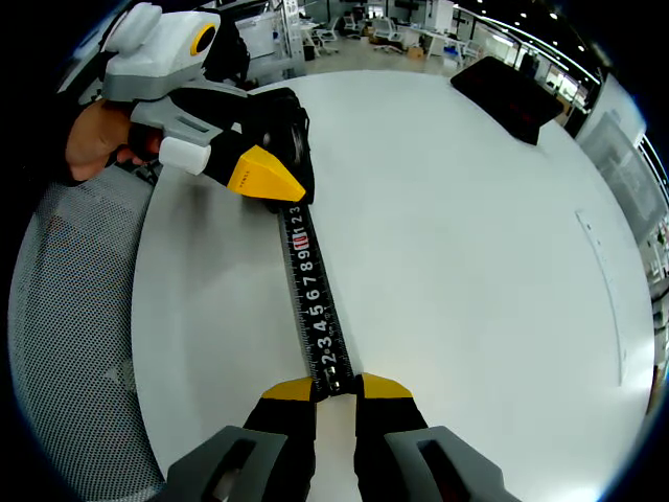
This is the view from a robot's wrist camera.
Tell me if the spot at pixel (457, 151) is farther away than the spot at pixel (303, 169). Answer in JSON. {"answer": true}
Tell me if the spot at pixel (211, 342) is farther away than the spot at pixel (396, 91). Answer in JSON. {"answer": false}
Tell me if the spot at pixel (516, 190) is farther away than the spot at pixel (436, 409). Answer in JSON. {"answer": true}
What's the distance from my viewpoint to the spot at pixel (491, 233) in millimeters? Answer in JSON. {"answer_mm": 160}
